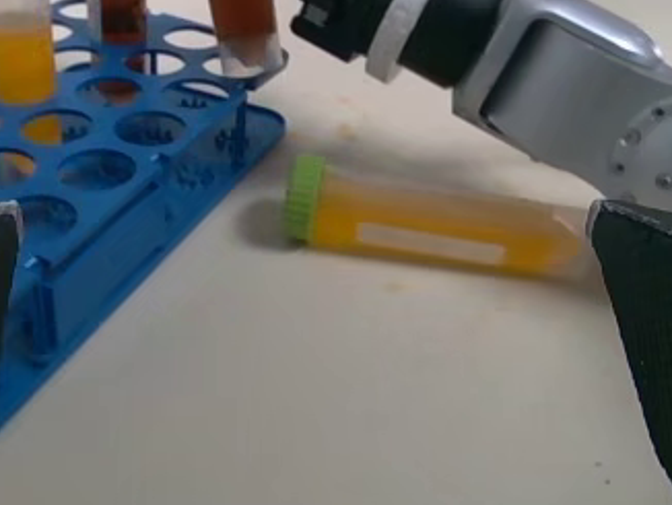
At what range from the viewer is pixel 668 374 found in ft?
0.301

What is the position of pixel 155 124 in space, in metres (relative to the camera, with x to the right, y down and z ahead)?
(-0.072, -0.052, 0.319)

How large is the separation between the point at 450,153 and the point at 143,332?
0.184m

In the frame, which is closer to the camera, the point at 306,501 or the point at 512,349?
the point at 306,501

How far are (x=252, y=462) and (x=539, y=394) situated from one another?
9.7 centimetres

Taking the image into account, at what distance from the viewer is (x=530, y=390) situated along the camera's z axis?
279 millimetres

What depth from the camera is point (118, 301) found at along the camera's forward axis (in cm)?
28.8

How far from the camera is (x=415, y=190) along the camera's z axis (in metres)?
0.327

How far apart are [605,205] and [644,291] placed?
0.49 inches

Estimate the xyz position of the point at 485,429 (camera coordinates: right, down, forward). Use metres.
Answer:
(0.045, 0.054, 0.264)

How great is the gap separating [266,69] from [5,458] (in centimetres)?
19.6

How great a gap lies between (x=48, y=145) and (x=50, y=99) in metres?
0.020

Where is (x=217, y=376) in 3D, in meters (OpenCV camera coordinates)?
(-0.039, 0.040, 0.270)

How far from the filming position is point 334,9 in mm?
307

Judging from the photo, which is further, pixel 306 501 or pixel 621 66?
pixel 621 66

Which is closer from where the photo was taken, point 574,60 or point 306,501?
point 306,501

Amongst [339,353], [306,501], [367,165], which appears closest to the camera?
[306,501]

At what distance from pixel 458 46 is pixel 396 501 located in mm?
163

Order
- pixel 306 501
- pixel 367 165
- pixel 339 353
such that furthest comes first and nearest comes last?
pixel 367 165 > pixel 339 353 > pixel 306 501

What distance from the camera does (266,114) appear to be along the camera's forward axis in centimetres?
40.4

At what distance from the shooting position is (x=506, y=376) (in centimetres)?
28.3

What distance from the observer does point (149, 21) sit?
1.265 ft

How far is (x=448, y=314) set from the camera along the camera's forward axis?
0.306m
